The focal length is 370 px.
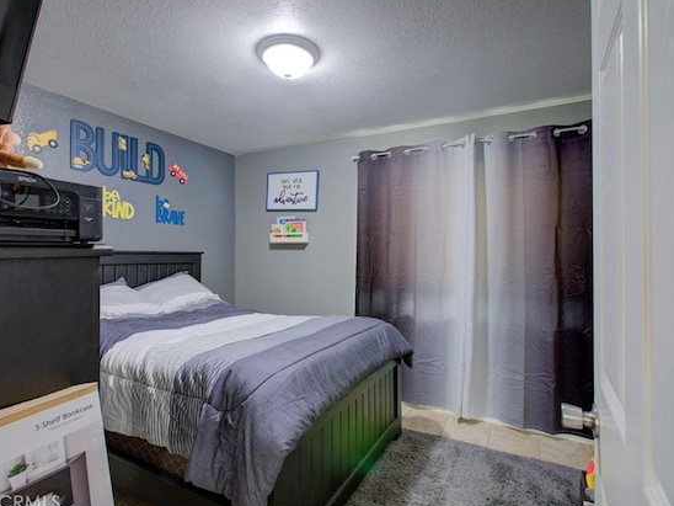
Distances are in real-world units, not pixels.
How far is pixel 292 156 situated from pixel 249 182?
0.61 m

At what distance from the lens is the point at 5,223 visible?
28.4 inches

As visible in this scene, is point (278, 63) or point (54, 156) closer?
point (278, 63)

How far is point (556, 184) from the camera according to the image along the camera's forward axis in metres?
2.60

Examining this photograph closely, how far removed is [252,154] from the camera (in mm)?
4036

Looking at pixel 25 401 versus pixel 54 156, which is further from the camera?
pixel 54 156

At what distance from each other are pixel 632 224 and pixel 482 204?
2530mm

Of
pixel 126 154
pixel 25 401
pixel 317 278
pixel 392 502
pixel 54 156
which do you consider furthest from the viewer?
pixel 317 278

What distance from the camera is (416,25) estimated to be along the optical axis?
5.92ft

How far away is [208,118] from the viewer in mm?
3027

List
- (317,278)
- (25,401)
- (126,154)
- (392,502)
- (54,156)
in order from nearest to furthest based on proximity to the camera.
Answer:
(25,401) < (392,502) < (54,156) < (126,154) < (317,278)

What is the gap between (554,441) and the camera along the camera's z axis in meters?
2.57

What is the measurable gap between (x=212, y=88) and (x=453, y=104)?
1720 mm

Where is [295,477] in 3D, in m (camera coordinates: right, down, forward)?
(-0.16, 0.88, 1.46)

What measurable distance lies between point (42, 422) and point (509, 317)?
2782mm

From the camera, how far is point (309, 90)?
2498 mm

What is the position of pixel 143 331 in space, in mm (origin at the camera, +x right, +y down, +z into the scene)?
(-1095, 444, 2060)

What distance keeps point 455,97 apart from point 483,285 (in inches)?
55.3

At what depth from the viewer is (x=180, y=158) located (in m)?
3.51

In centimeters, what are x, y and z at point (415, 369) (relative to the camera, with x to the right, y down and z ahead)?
(64, 97, 309)

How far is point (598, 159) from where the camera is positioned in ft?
2.63

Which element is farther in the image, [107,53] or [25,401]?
[107,53]

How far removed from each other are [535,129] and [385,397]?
6.91ft
